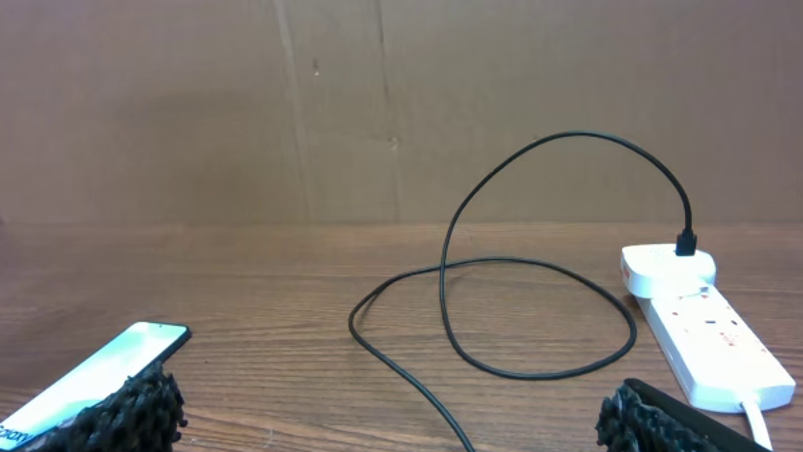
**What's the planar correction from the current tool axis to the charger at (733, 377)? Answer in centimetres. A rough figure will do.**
Right: 23cm, down: 14cm

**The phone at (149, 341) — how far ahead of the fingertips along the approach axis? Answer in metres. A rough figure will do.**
0.28m

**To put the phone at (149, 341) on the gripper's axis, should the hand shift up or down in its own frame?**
Down

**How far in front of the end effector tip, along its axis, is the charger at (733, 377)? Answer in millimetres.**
159mm

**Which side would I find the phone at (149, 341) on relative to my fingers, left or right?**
Left

